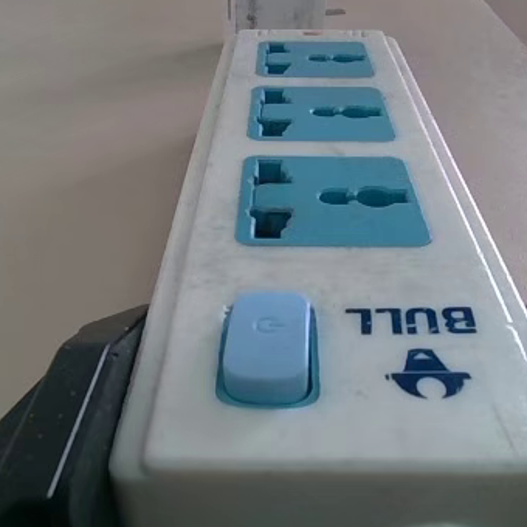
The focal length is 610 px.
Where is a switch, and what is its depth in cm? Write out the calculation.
Pixel: (265, 363)
Edge pixels: (223, 349), (310, 349)
Span in pixels = 310 - 223 = 87 px
True span ≈ 1.1 cm
Depth = focal length * true span / span in pixels = 610 * 1.1 / 87 = 7.7 cm
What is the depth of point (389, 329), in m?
0.082
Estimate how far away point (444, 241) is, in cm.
9.9
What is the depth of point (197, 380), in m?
0.075
